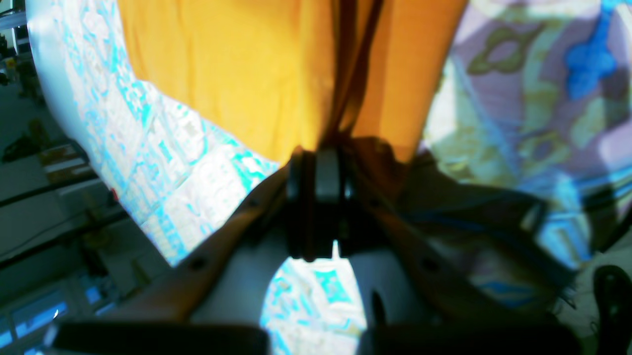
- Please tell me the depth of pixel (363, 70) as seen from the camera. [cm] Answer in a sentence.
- Pixel (363, 70) appears at a camera distance of 10.2 centimetres.
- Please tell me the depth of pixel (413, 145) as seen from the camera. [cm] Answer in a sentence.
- Pixel (413, 145) appears at a camera distance of 10.4 centimetres.
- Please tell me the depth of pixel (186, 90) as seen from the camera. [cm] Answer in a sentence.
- Pixel (186, 90) appears at a camera distance of 22.7 centimetres.
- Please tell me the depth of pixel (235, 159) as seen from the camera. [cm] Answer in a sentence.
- Pixel (235, 159) appears at a camera distance of 21.8 centimetres.
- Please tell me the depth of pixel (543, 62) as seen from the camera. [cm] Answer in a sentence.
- Pixel (543, 62) appears at a camera distance of 7.5 centimetres.
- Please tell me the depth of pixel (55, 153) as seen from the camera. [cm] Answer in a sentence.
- Pixel (55, 153) appears at a camera distance of 266.9 centimetres.
